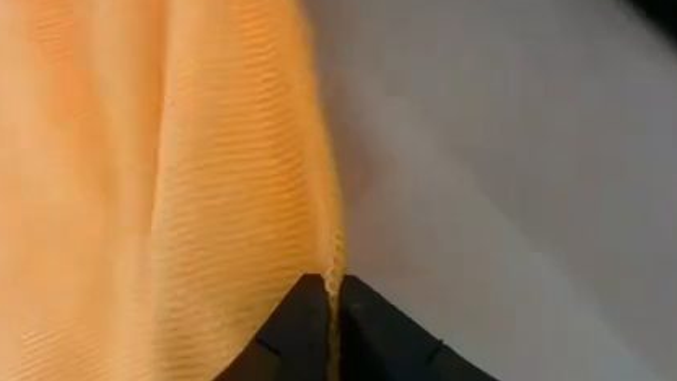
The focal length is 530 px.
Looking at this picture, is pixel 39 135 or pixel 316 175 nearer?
pixel 316 175

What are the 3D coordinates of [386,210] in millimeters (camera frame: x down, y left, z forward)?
(5, -11, 127)

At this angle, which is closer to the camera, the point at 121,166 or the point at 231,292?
the point at 231,292

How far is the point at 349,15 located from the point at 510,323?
0.081m

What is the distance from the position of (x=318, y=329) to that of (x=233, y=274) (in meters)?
0.038

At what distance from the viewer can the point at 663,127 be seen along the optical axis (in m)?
0.118

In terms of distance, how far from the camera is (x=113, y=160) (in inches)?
5.23

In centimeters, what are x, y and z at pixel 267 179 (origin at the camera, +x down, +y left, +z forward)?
(-0.2, 1.5, 11.3)

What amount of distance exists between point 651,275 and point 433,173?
0.050 metres

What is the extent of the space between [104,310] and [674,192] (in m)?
0.136

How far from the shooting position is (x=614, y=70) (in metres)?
0.120

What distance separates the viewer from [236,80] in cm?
11.4

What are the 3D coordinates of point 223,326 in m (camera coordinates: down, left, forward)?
(0.029, 0.024, 0.108)

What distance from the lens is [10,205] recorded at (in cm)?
14.0

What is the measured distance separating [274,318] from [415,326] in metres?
0.022

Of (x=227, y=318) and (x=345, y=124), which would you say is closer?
(x=227, y=318)

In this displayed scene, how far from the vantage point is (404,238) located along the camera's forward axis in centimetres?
12.6

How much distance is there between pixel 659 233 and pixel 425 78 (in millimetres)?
60

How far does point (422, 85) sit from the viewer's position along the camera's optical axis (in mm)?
127

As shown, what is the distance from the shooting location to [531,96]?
0.402 ft

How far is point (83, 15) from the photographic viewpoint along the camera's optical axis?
0.136m
